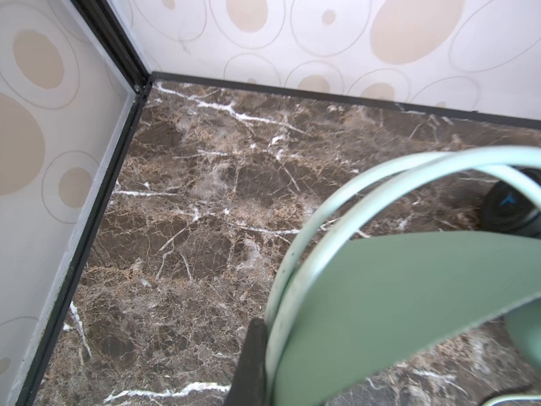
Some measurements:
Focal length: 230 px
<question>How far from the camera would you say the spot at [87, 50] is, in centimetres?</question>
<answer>33.7</answer>
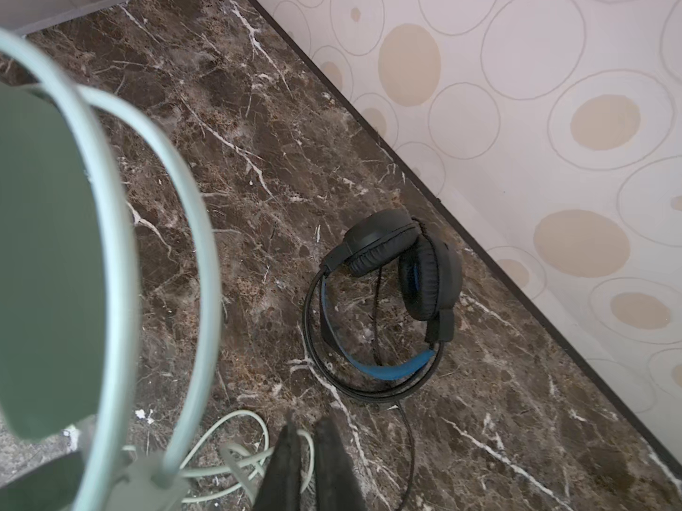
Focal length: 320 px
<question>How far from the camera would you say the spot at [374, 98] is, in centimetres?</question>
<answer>54.9</answer>
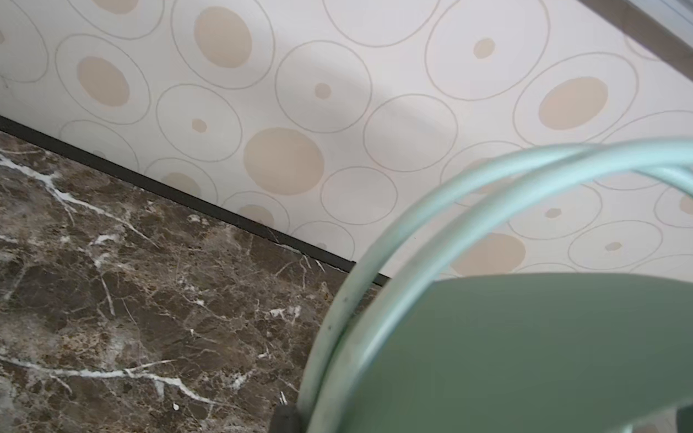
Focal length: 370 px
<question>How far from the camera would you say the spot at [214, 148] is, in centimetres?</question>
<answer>45.6</answer>
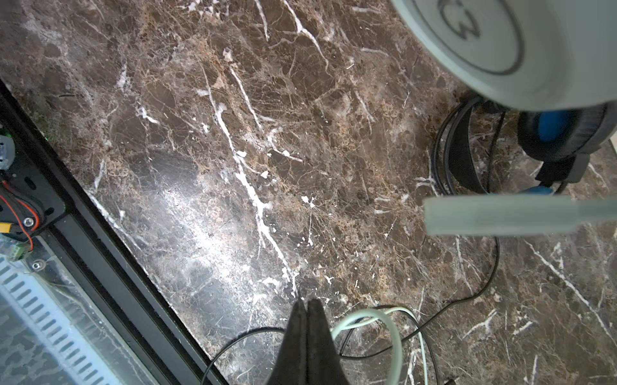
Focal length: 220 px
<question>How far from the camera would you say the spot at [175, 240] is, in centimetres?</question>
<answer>27.8</answer>
